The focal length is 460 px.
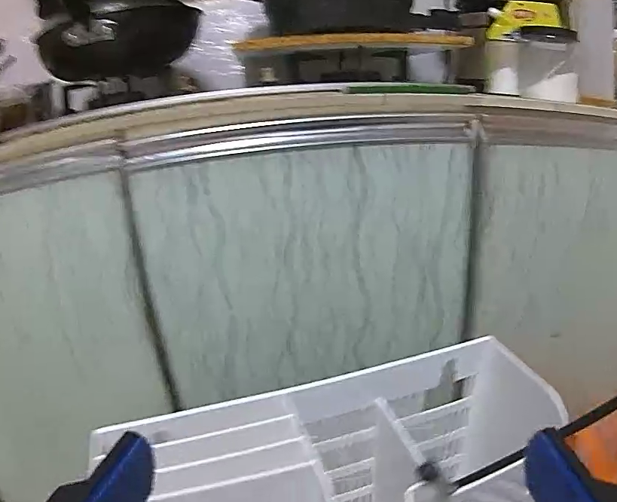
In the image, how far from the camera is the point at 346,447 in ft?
0.86

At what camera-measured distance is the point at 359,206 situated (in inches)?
23.19

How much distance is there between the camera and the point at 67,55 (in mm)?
651

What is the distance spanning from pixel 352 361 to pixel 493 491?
46.5 cm

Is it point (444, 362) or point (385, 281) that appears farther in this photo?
point (385, 281)

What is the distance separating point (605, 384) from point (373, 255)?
0.57m

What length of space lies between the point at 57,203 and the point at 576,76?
77.1 centimetres

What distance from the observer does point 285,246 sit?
1.954 ft

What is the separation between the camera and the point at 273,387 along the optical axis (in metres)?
0.66

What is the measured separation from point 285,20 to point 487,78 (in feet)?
1.19

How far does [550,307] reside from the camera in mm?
663

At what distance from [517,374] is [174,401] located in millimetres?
542

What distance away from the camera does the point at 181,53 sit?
789mm

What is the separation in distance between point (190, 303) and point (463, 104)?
1.458ft

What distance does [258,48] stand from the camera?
2.203ft

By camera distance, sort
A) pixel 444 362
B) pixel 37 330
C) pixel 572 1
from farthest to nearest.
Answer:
1. pixel 572 1
2. pixel 37 330
3. pixel 444 362

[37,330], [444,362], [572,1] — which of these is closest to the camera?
[444,362]

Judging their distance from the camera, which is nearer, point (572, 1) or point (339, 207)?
point (339, 207)

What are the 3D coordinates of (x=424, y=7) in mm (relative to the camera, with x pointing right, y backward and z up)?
(280, -1039, 627)

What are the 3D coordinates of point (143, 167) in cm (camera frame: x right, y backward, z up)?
(-20.2, -53.9, 10.6)

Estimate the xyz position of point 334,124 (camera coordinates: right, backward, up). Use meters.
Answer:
(0.031, -0.551, 0.154)

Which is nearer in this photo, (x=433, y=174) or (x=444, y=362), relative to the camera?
(x=444, y=362)

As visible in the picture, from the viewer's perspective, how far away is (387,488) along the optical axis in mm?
252
